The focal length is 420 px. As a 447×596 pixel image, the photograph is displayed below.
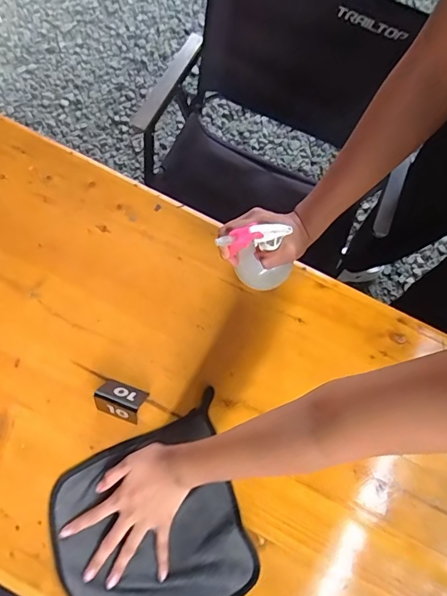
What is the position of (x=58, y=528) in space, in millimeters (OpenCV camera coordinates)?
(-209, 293, 531)

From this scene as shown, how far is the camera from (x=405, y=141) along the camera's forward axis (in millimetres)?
447

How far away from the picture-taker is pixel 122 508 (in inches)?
20.77

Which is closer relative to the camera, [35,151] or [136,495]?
[136,495]

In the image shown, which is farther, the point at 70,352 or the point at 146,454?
the point at 70,352

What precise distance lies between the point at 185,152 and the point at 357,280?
0.66 meters

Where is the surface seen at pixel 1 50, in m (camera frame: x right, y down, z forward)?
(-0.762, -0.850, 1.441)

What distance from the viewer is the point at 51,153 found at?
2.170 feet

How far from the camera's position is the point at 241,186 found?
1.01 meters

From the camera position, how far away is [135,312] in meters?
0.61

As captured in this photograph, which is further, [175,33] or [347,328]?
[175,33]

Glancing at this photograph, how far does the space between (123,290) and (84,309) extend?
6.2 centimetres

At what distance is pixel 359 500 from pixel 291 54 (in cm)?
82.9

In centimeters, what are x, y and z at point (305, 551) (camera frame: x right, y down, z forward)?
(10.6, 32.7, 54.2)

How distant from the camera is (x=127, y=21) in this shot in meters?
1.48

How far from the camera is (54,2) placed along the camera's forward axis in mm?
1487

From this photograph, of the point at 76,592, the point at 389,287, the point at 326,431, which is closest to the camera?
the point at 326,431

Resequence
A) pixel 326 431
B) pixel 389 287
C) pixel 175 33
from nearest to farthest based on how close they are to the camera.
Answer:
pixel 326 431
pixel 389 287
pixel 175 33

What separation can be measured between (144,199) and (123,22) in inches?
46.89

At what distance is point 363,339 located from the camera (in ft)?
2.02

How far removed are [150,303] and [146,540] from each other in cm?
31.1

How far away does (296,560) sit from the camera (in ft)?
1.77

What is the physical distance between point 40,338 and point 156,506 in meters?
0.28
